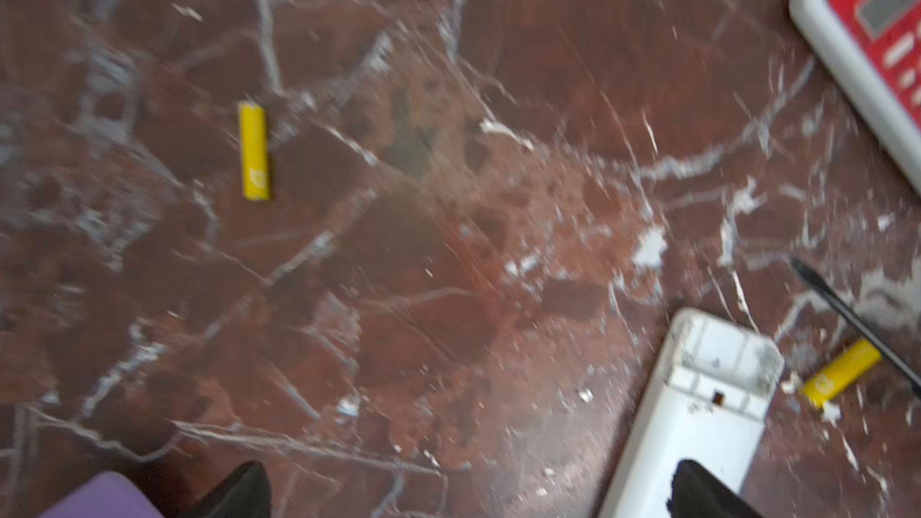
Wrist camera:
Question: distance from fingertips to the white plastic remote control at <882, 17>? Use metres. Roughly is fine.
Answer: I'd put it at 0.26 meters.

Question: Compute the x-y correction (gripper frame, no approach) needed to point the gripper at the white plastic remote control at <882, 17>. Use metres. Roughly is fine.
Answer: Move the gripper 0.19 meters right and 0.09 meters up.

